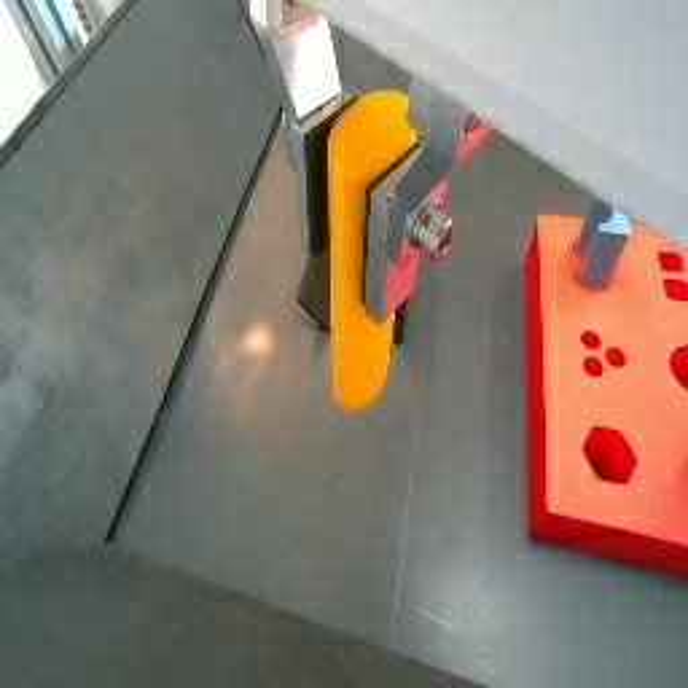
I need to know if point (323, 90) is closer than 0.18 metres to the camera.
Yes.
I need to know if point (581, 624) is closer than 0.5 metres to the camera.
Yes.
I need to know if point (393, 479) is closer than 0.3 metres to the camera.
No.
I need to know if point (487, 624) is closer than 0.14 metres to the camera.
No.
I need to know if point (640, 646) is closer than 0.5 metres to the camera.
Yes.
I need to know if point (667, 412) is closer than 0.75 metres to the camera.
Yes.
